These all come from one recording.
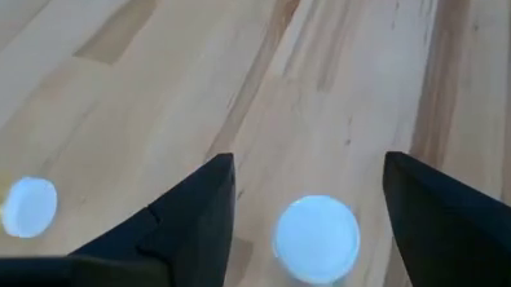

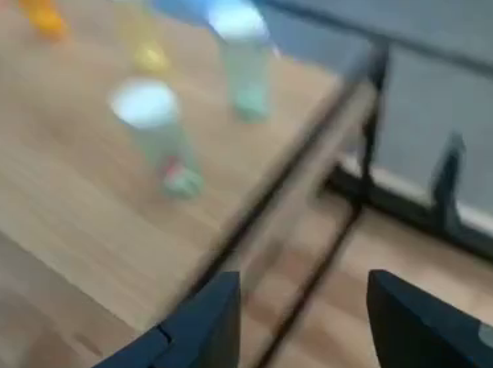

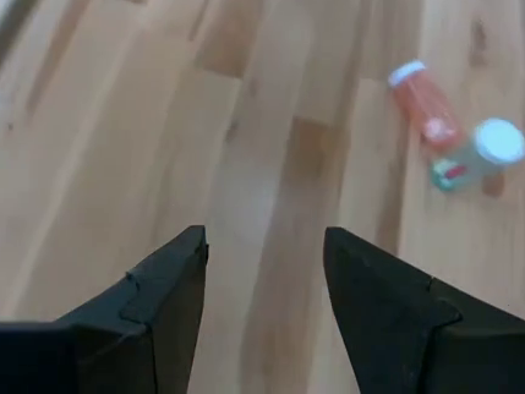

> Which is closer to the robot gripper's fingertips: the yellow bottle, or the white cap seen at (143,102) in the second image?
the white cap
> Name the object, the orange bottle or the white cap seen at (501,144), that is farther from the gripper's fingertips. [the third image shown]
the orange bottle
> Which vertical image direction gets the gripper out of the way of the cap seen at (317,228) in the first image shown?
up
